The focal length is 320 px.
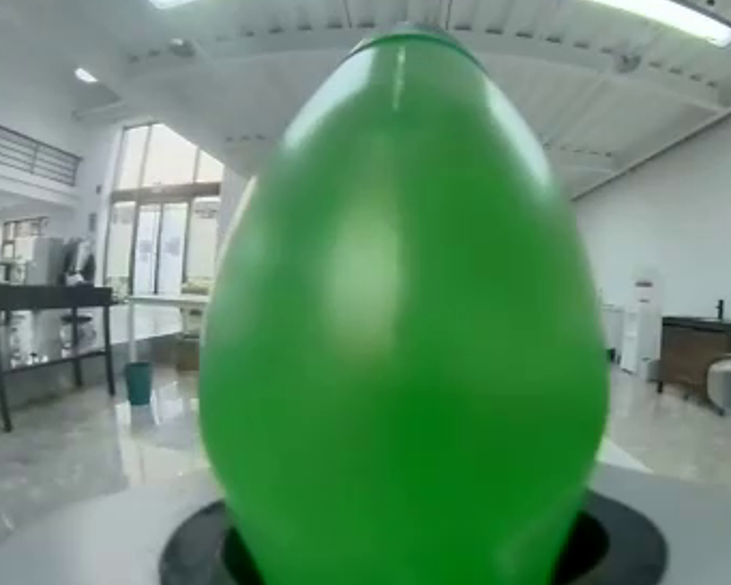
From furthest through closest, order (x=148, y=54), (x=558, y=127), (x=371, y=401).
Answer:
(x=558, y=127) → (x=148, y=54) → (x=371, y=401)

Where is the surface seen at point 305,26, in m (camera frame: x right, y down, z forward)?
(-0.521, -2.034, 2.087)

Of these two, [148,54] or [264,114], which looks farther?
[264,114]

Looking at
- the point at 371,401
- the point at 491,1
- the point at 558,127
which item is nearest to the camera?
the point at 371,401

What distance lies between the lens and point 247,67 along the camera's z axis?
262.2 cm

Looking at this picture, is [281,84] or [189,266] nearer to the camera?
[281,84]

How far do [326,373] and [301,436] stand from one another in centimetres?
1.7

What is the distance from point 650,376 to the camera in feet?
9.740

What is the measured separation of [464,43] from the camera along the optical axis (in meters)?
1.970

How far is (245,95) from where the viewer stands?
3100 mm

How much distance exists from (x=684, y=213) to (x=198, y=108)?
5.870 meters

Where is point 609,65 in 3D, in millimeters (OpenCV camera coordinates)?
(1892, -1837, 1815)

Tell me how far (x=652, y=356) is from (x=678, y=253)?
1333 mm

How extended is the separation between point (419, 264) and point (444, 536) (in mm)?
67

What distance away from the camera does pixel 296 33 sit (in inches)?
83.71

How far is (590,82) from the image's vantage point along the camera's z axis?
223.9 cm

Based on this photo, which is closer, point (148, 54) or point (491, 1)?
point (491, 1)

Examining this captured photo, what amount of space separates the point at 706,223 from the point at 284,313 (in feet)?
14.594

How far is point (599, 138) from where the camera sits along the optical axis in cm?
319.4

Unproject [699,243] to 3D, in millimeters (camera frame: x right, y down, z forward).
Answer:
(3710, -543, 2499)

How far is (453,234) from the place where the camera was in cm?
7.2

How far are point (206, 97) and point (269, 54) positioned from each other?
54.59 inches

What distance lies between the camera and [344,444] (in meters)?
0.072
